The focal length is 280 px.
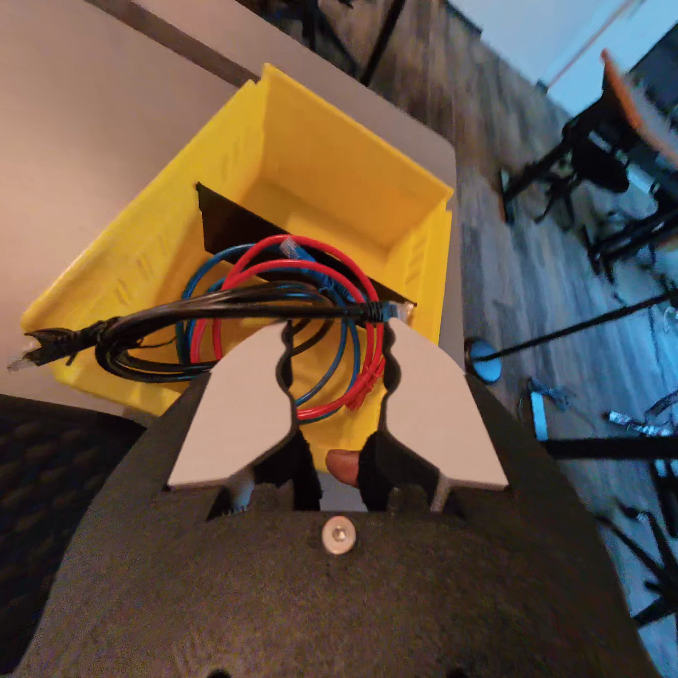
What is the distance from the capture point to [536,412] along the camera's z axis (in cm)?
143.4

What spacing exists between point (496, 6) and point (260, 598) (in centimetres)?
502.2

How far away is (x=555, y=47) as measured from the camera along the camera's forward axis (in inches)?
127.81

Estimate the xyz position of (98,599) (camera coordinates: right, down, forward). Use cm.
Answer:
(-3.8, 4.1, 4.5)

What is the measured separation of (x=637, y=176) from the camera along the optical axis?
3697mm

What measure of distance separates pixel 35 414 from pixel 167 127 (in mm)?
304

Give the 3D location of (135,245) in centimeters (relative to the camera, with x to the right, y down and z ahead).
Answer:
(-12.0, -5.5, 16.7)

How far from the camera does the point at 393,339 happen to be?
111 millimetres

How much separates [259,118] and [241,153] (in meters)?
0.042

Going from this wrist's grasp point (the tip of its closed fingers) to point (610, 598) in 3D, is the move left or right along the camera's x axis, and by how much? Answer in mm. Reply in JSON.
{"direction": "right", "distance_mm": 44}

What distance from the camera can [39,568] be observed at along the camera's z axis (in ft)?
0.495

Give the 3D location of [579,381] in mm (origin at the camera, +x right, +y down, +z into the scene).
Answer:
(1464, 259, 1731)

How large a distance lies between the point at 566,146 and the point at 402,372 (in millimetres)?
2469

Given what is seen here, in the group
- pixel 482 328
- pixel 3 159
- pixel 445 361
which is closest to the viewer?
pixel 445 361

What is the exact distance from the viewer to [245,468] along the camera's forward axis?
6.4 cm

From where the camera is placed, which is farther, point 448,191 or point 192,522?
point 448,191

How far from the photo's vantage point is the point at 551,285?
199.5 cm

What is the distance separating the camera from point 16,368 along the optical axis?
13.2 centimetres

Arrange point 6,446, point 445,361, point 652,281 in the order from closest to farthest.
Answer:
point 445,361 < point 6,446 < point 652,281

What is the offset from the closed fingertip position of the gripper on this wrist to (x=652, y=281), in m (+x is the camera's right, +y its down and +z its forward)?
(3.113, -0.564, 2.677)

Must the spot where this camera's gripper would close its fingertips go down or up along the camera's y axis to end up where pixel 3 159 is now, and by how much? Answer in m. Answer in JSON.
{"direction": "up", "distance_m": 0.137}

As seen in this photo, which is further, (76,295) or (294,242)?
(294,242)

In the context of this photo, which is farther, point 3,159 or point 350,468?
point 3,159

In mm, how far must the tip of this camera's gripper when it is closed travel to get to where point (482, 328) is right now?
1591

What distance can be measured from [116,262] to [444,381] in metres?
0.178

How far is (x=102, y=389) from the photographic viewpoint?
0.536 feet

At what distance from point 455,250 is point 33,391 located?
0.498 meters
